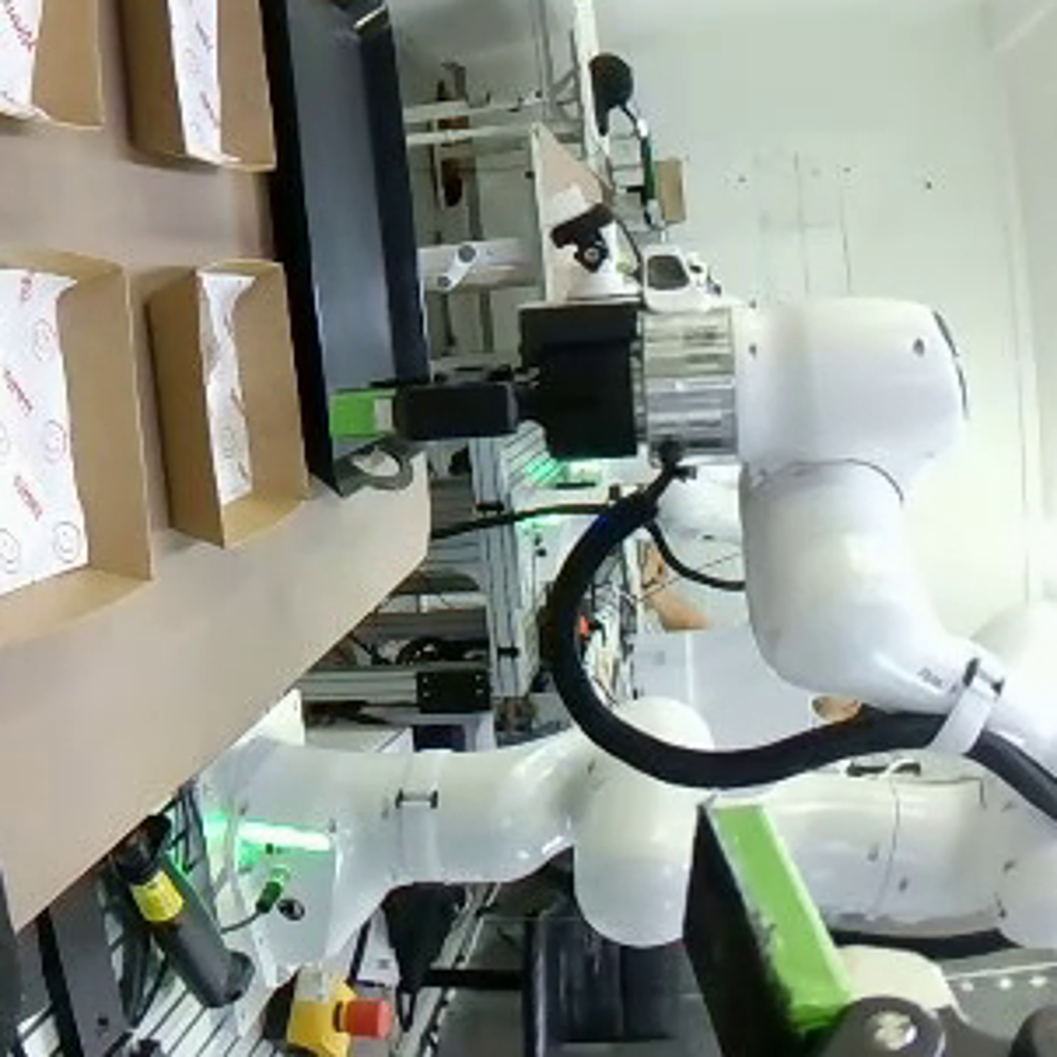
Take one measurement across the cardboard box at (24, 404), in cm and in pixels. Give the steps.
True size ≈ 15.6 cm
Opposite edges: (11, 249), (44, 632)
Size in pixels = √((44 - 11)² + (632 - 249)²) = 384 px
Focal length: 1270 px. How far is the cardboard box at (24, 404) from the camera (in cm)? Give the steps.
Depth = focal length × true size / size in pixels = 1270 × 15.6 / 384 = 51.6 cm
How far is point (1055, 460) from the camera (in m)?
4.224
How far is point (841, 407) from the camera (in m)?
0.631
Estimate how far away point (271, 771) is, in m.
1.043
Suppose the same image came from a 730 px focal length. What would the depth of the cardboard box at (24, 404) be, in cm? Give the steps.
Depth = focal length × true size / size in pixels = 730 × 15.6 / 384 = 29.7 cm
